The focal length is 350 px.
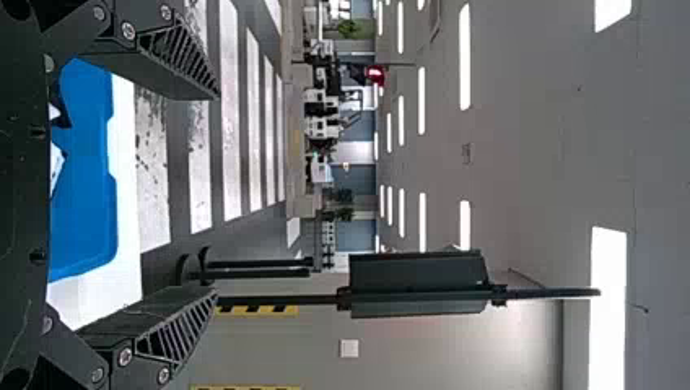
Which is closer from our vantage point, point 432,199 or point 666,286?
point 666,286

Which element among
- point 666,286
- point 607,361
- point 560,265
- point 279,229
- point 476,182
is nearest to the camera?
point 666,286

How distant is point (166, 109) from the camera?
2205 millimetres

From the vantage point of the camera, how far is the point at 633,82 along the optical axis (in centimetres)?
179.9

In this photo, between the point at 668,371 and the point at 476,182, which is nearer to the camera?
the point at 668,371

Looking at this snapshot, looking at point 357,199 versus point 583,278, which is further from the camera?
point 357,199

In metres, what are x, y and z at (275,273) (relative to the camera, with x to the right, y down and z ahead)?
(-0.485, 0.564, 2.448)

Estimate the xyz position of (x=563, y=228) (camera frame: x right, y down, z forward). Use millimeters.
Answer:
(1501, 245, 2408)

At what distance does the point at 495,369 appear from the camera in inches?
95.48

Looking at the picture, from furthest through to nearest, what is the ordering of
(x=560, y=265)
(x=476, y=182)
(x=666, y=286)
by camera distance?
1. (x=476, y=182)
2. (x=560, y=265)
3. (x=666, y=286)

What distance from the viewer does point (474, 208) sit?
13.223 ft

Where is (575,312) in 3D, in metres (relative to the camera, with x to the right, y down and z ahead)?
(1.507, 0.790, 2.293)

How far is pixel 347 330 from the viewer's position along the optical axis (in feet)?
7.943

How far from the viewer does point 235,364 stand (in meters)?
2.427

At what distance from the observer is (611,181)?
1968mm

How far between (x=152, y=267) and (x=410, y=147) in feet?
20.146

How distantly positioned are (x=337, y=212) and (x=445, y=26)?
810.6 centimetres

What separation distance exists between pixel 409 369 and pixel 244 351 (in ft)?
3.751

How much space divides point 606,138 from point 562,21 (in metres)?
0.928

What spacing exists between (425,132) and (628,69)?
436.5cm

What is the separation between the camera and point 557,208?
2473 millimetres

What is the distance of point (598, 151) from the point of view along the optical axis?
6.756ft

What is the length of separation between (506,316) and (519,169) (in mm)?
1253
